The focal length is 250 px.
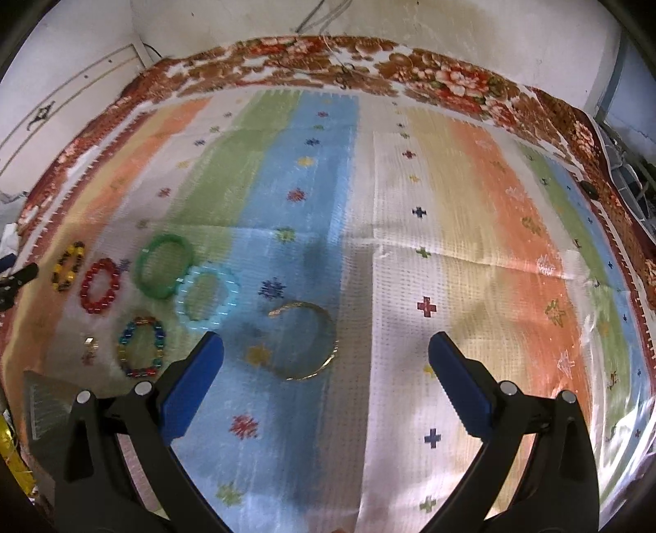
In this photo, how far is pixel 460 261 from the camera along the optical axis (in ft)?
0.799

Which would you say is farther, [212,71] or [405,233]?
[212,71]

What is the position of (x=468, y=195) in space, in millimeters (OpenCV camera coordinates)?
(195, -97, 301)

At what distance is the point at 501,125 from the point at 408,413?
718 mm

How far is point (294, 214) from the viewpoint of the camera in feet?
0.870

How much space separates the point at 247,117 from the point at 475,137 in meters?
0.461

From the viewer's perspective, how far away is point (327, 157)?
322mm

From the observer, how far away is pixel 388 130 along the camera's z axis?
379 mm

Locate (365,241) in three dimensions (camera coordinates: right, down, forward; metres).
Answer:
(0.037, -0.024, 0.249)

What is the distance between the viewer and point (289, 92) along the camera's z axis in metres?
0.462

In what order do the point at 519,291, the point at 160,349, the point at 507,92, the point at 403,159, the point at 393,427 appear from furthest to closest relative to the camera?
1. the point at 507,92
2. the point at 403,159
3. the point at 519,291
4. the point at 160,349
5. the point at 393,427

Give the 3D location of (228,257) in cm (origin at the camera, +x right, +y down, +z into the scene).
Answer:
(-9.7, -0.8, 23.5)

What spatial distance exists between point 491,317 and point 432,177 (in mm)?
204

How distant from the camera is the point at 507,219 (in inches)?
11.14

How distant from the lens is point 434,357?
106mm

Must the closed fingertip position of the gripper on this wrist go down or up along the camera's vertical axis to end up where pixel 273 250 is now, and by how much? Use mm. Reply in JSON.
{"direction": "up", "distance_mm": 51}

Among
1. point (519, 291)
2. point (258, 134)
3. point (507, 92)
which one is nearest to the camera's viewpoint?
point (519, 291)

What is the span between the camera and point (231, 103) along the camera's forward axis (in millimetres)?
439

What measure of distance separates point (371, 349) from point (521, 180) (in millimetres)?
423

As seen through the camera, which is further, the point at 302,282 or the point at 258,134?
the point at 258,134

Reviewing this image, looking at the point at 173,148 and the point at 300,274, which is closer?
the point at 300,274

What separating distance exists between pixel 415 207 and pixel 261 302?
0.202m

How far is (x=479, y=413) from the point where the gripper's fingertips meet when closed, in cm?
8.5

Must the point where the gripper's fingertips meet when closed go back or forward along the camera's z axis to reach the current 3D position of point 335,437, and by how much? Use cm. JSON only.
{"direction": "forward", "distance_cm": 1.9}

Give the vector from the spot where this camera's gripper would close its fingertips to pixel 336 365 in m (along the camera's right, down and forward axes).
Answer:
(0.006, 0.041, 0.055)

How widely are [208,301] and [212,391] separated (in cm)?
8.2

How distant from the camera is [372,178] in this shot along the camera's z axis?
30.2cm
